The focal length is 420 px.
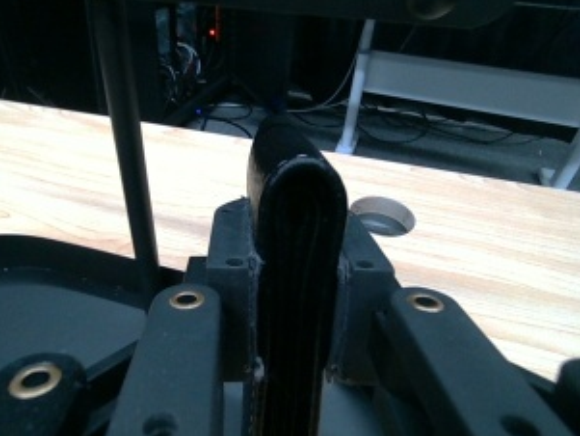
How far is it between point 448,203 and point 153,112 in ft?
4.285

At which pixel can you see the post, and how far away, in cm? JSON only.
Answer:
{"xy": [130, 143], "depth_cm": 16.9}

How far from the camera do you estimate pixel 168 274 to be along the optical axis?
23.0cm

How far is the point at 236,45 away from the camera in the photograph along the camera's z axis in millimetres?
1734

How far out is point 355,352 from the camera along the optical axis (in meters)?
0.084

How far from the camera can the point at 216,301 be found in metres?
0.071

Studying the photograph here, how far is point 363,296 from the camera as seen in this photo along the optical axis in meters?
0.081

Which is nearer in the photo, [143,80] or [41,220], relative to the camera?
[41,220]

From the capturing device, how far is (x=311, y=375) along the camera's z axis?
87 mm

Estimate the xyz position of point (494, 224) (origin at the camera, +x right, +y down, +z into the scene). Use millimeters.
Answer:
(157, 5, 342)

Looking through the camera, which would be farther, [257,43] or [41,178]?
[257,43]

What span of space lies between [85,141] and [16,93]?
1.126 metres

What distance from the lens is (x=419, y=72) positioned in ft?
4.927

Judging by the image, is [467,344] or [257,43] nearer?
[467,344]

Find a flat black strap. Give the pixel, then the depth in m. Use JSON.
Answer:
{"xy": [297, 280], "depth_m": 0.081}

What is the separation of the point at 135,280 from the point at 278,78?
1363 mm

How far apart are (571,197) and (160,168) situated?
356 mm

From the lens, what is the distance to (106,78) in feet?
0.494

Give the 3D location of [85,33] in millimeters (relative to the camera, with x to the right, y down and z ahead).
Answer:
(-608, -549, 1190)
